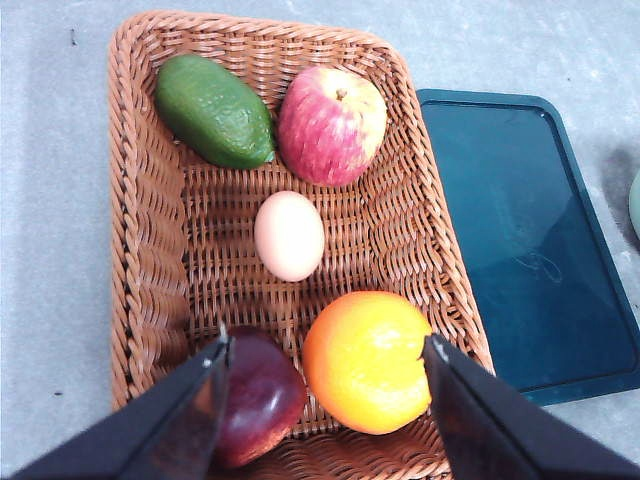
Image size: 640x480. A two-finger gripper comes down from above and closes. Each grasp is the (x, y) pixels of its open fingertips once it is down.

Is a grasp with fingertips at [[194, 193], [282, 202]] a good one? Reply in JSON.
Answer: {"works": false, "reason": "finger_hits_object"}

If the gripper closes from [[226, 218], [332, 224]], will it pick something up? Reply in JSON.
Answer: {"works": true}

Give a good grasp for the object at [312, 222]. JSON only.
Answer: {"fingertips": [[234, 244], [330, 246]]}

